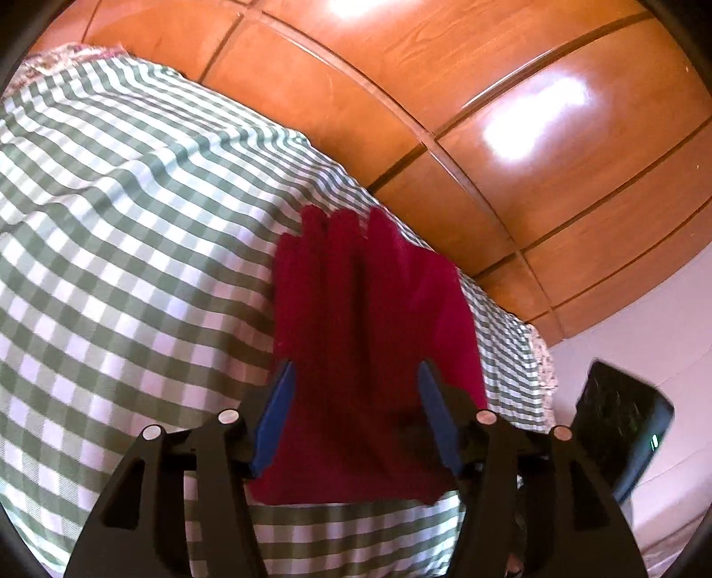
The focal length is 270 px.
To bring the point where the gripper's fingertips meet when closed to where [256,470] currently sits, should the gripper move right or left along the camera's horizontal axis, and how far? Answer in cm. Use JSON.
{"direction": "left", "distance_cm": 2.7}

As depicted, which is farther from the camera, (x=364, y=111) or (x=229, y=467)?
(x=364, y=111)

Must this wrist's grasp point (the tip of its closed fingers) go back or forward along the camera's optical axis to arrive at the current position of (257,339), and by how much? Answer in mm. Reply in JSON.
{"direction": "forward", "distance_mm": 67}

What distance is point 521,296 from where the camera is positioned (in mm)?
756

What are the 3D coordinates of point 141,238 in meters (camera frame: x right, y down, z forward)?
(-0.159, -0.045, 0.158)

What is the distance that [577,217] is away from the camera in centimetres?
49.1

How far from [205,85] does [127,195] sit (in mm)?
337

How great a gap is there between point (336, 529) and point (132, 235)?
0.269m

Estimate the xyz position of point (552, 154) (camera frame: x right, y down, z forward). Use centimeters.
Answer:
(40.0, -28.8, 38.1)

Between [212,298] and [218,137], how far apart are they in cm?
17.7

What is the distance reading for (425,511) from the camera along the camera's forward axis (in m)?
0.209

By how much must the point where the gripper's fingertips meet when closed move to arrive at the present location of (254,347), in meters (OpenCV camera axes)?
(-0.073, 0.002, 0.062)

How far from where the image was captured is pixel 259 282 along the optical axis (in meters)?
0.218

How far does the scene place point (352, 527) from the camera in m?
0.158

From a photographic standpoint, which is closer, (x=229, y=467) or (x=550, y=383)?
(x=229, y=467)

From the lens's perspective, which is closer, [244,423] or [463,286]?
[244,423]

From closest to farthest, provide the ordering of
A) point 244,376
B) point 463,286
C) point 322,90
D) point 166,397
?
point 166,397 < point 244,376 < point 322,90 < point 463,286

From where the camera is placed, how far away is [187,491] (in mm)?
106

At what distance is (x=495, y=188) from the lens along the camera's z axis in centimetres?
47.4

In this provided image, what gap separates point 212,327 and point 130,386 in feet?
0.243

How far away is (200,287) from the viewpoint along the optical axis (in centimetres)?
18.2

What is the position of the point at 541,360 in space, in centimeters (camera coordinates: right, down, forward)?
(69.2, 22.8, 81.3)

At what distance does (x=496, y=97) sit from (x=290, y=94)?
347 mm

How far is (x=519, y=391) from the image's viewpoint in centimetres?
59.6

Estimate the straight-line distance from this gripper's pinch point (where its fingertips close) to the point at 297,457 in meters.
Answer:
0.074

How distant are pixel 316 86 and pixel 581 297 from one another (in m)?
1.035

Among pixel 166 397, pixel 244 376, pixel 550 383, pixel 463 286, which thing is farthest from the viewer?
pixel 550 383
